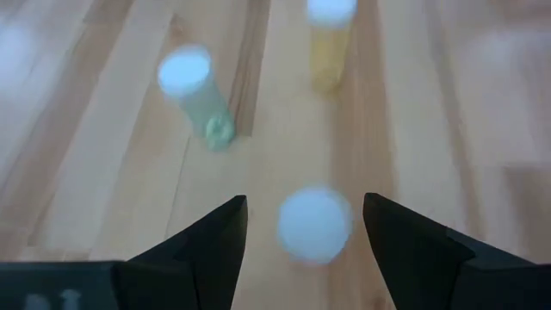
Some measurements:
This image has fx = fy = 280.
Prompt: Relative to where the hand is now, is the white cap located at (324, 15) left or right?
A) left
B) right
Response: B

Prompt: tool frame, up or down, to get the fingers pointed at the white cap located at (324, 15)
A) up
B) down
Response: A

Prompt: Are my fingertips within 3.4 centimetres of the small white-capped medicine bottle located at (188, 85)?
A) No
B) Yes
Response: A

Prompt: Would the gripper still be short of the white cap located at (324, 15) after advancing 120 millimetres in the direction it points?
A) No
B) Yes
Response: A

